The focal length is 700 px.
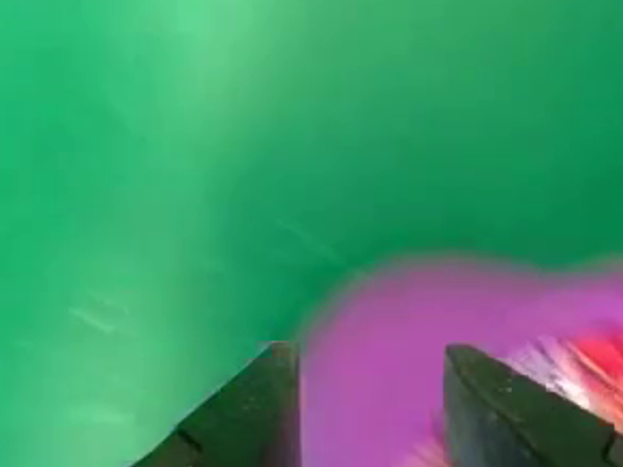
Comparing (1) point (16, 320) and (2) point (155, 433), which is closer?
(1) point (16, 320)

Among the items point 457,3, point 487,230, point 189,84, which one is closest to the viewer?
point 189,84

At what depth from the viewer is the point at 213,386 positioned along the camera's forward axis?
0.269m

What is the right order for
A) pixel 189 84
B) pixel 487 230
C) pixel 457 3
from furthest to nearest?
pixel 487 230, pixel 457 3, pixel 189 84

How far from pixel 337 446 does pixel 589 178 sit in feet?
0.623

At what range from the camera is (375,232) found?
27.4 cm

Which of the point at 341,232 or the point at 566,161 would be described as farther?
the point at 566,161

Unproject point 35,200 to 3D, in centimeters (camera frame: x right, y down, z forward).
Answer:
(-9.4, -1.1, 23.5)

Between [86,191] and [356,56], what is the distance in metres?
0.108

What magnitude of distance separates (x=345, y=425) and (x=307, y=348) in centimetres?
8.8

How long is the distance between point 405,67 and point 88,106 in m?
0.115

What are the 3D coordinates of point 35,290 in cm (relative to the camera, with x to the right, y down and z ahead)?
(-9.7, 2.0, 24.2)

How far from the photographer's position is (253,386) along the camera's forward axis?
0.088 metres

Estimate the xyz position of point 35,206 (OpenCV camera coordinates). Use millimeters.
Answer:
(-94, -9, 235)

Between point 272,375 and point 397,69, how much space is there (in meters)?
0.191

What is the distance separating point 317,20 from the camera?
0.815 ft

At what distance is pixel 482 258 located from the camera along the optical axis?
292 mm

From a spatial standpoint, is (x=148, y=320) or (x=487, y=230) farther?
(x=487, y=230)

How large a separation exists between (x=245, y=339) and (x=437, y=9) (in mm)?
144

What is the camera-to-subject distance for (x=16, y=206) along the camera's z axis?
233 millimetres

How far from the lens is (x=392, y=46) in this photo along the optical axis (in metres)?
0.258

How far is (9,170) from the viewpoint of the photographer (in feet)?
0.755

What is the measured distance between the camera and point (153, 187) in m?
0.245
